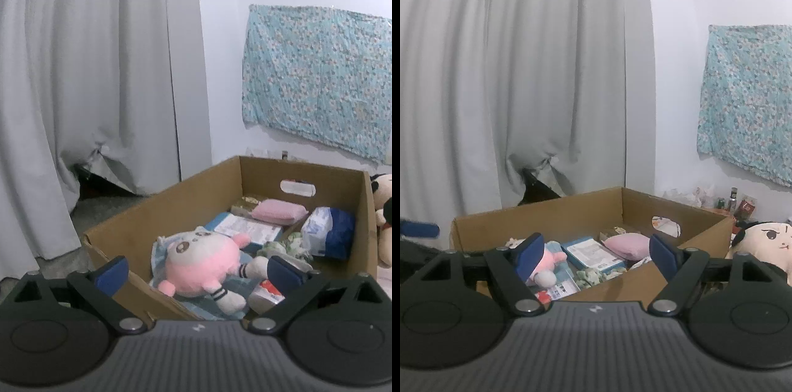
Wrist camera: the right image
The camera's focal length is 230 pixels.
From the lens, the spot at pixel (666,57) is about 1.3 meters away.
From the viewpoint of this photo, the spot at pixel (471,134) is 1.1 meters away.
From the viewpoint of this photo, the spot at pixel (456,212) is 1.1 meters away.
The camera sees the spot at pixel (593,202) at a depth of 0.5 meters.
The spot at pixel (624,142) lies at roughly 1.7 meters from the camera.
Measured point to point, the spot at pixel (624,142) and the spot at pixel (495,88) are 1.0 meters apart.
From the lens, the spot at pixel (495,88) is about 1.2 meters away.
In camera coordinates, the spot at pixel (555,45) has a depth of 1.3 meters.
